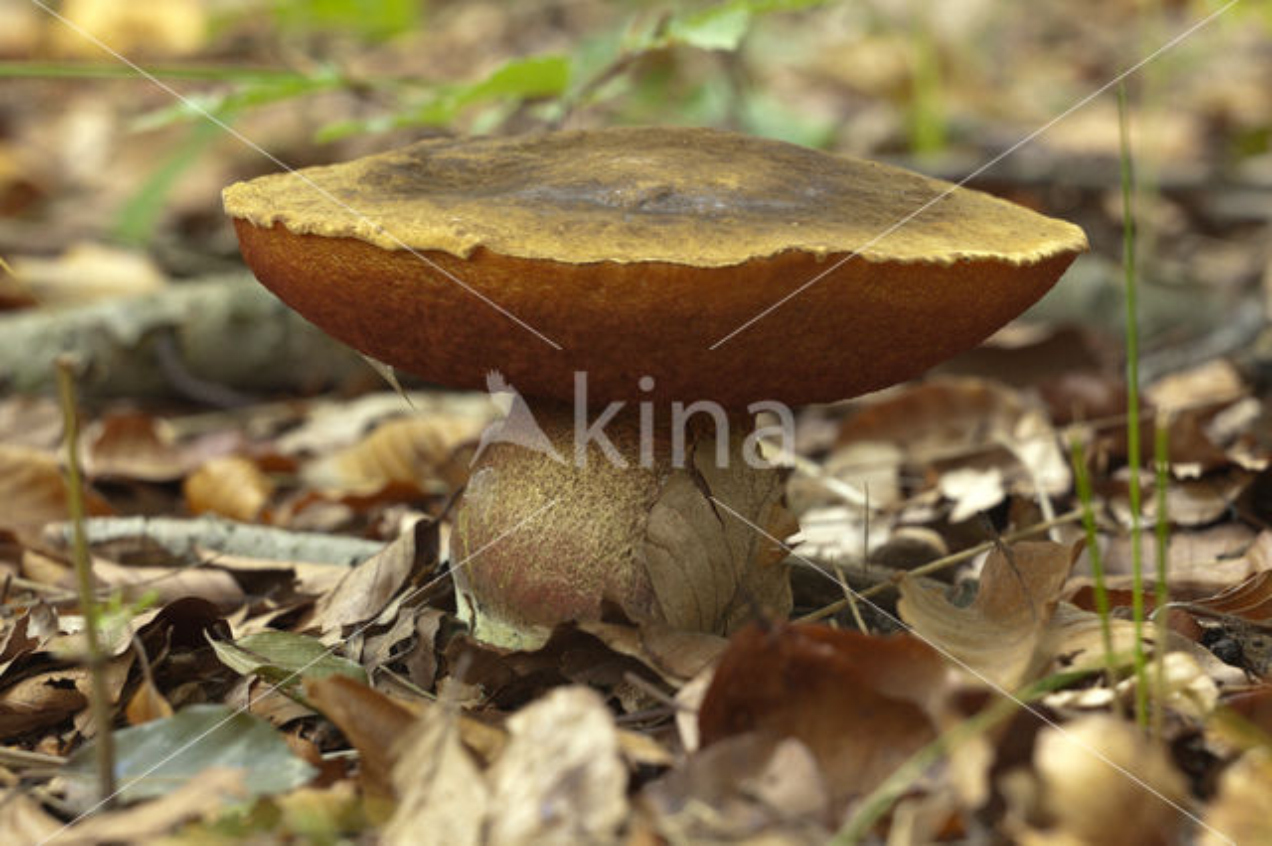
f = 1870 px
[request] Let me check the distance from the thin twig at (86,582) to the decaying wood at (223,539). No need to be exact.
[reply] ~15 cm
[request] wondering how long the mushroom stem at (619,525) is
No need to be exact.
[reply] ~6 cm
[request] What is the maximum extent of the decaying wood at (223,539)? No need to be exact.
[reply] ~7 cm
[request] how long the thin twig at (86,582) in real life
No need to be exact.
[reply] ~6 cm
